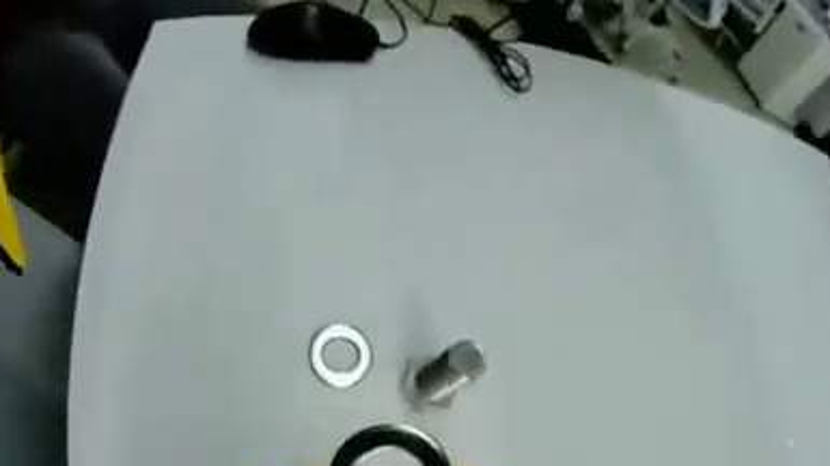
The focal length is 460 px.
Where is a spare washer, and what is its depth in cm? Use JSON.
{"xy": [341, 357], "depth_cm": 25.9}
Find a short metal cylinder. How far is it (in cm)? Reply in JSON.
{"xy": [447, 372], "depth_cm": 20.4}
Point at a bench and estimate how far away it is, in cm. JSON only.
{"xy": [624, 255], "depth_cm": 33.3}
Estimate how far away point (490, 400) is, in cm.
26.5
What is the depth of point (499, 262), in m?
0.306
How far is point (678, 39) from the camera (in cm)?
228.8
